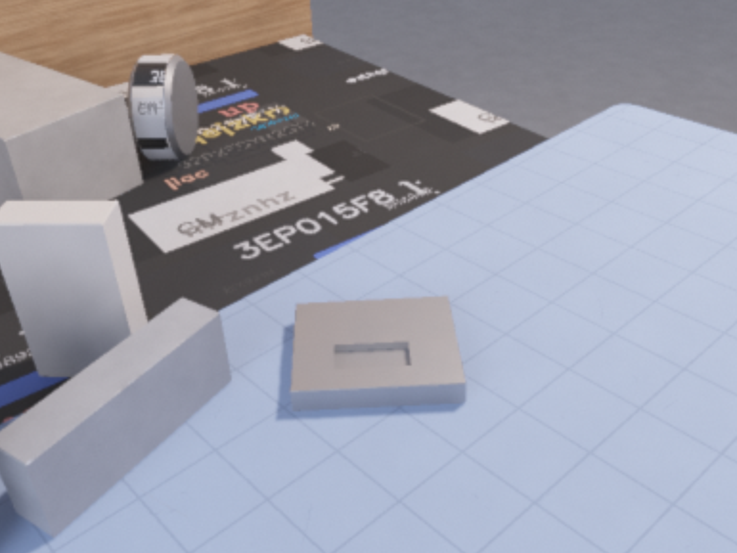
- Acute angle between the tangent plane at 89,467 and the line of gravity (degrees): 0
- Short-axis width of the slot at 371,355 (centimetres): 2.0
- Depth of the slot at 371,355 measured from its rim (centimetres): 0.5
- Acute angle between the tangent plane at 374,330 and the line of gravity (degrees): 90
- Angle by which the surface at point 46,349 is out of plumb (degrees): 0
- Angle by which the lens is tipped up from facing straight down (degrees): 56
